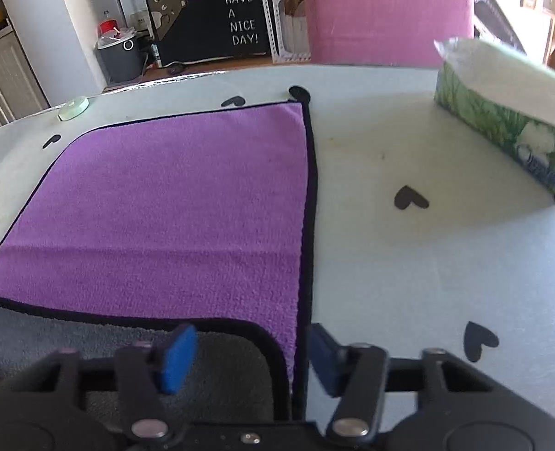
(1) farther from camera: pixel (x=328, y=144) or the towel @ (x=177, y=221)?
Solution: Pixel (x=328, y=144).
(2) farther from camera: pixel (x=367, y=195) or pixel (x=167, y=327)?
Solution: Pixel (x=367, y=195).
(3) farther from camera: pixel (x=453, y=299) or the tissue pack @ (x=522, y=129)?
Solution: The tissue pack @ (x=522, y=129).
(4) farther from camera: pixel (x=442, y=254) or pixel (x=228, y=210)?
Solution: Pixel (x=228, y=210).
